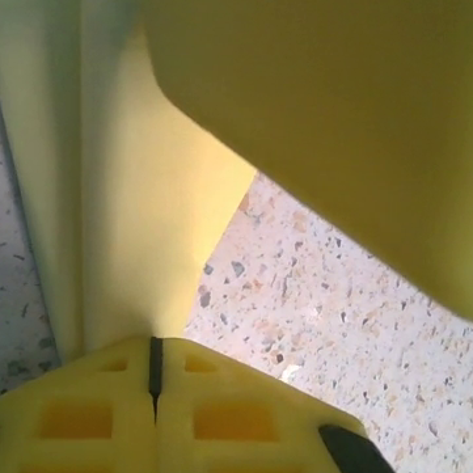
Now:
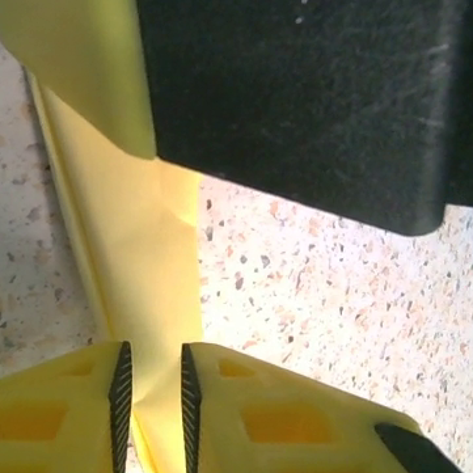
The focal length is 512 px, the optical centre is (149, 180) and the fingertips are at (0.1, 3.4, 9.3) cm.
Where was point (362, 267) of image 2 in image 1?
[367, 262]
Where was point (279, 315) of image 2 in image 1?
[263, 331]
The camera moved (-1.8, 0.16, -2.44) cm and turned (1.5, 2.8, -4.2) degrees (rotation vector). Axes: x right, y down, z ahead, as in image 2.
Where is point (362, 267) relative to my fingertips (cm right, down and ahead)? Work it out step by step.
In image 1: (367, 262)
Lens distortion: small
Corrected for the turn = (367, 262) rotated by (-1.5, -2.8, 4.2) degrees = (332, 289)
Shift in x = 332 − 362 = -30 px
Pixels from centre = 332 − 149 = 183 px
Depth = (focal length × move right − pixels from centre × move ahead) / shift = (512 × (-1.8) − 183 × (-2.44)) / (-30) = (-921.6 − (-446.52)) / (-30) = -475.08 / (-30) = 15.8 cm
Right of the camera = (x − centre x) × depth / focal length = (362 − 149) × 15.8 / 512 = 6.6 cm
Down from the camera = (y − centre y) × depth / focal length = (267 − 180) × 15.8 / 512 = 2.7 cm
Offset = (right, down, depth) − fingertips = (6.6, 2.7, 15.8) − (0.1, 3.4, 9.3) = (6.5, -0.7, 6.5) cm
If I closed now, would that point be between the fingertips? no
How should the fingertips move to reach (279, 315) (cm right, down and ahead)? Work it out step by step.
In image 1: (263, 331)
Lens distortion: small
Corrected for the turn = (263, 331) rotated by (-1.5, -2.8, 4.2) degrees = (226, 351)
Shift in x = 226 − 279 = -53 px
Pixels from centre = 226 − 149 = 77 px
Depth = (focal length × move right − pixels from centre × move ahead) / shift = (512 × (-1.8) − 77 × (-2.44)) / (-53) = (-921.6 − (-187.88)) / (-53) = -733.72 / (-53) = 13.8 cm
Right of the camera = (x − centre x) × depth / focal length = (279 − 149) × 13.8 / 512 = 3.5 cm
Down from the camera = (y − centre y) × depth / focal length = (315 − 180) × 13.8 / 512 = 3.6 cm
Offset = (right, down, depth) − fingertips = (3.5, 3.6, 13.8) − (0.1, 3.4, 9.3) = (3.4, 0.2, 4.5) cm
If I closed now, would that point be between the fingertips? no
